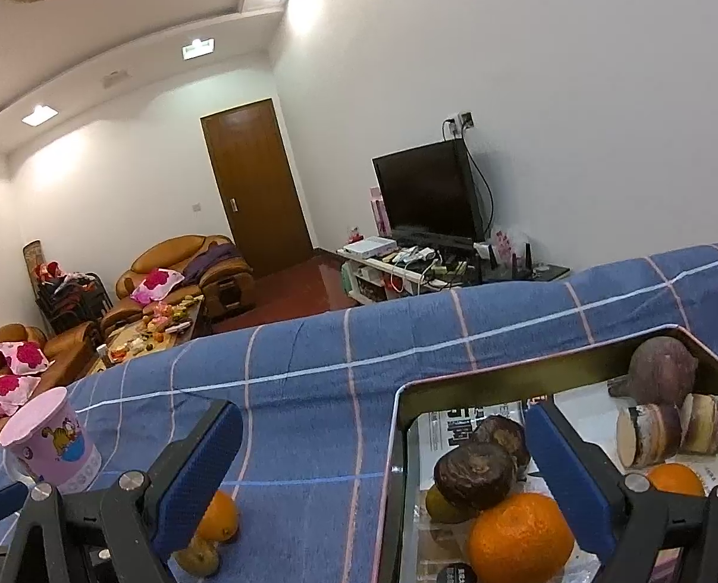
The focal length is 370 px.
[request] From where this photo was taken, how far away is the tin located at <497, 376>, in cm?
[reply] 21.2 centimeters
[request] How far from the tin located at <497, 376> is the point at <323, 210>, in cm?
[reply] 379.3 centimeters
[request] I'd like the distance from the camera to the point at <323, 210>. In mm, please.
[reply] 3862 millimeters
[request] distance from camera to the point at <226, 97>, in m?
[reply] 3.788 meters
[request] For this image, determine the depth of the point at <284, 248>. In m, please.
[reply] 4.423 meters
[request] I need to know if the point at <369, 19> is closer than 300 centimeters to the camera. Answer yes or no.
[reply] yes
